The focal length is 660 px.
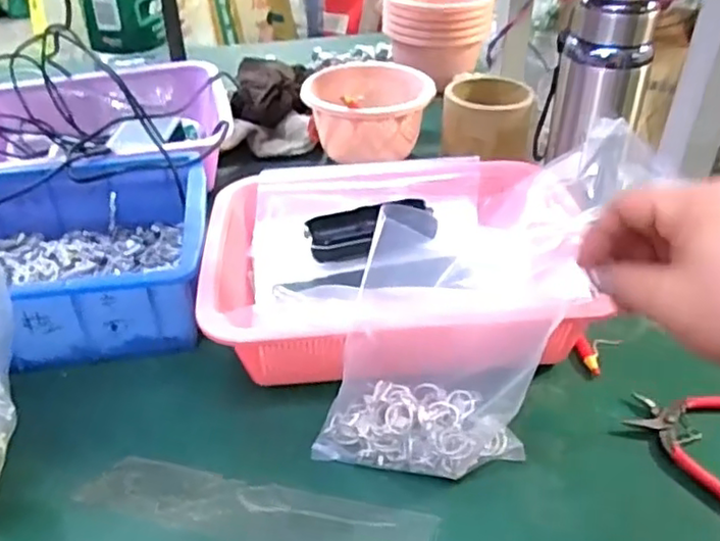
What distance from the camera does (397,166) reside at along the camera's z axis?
2.058 feet

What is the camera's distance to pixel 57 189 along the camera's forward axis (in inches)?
24.65

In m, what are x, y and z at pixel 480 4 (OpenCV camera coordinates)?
(0.161, -0.355, 0.886)

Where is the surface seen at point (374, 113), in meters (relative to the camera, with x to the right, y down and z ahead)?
(0.016, -0.167, 0.708)

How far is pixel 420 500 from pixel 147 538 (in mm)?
170

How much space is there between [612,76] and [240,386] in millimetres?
395

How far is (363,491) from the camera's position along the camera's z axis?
0.431 m

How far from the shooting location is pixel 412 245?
558 mm

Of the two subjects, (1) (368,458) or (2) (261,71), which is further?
(2) (261,71)

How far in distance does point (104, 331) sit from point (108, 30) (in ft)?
1.701

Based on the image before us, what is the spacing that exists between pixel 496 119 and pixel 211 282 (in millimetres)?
372

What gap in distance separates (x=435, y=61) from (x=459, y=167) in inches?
13.73

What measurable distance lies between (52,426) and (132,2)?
1.931ft

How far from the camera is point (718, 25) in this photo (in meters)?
0.445

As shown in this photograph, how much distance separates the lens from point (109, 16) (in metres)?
0.857

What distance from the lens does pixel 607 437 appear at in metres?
0.459

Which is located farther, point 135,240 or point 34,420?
point 135,240

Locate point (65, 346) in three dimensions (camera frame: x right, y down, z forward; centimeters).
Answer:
(-23.2, 6.0, 52.2)

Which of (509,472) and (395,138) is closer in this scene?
(509,472)

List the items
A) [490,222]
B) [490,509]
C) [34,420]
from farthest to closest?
[490,222] → [34,420] → [490,509]

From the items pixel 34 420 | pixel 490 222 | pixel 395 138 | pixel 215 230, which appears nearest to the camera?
pixel 34 420

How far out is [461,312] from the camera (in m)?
0.429

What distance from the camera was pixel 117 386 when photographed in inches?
20.35
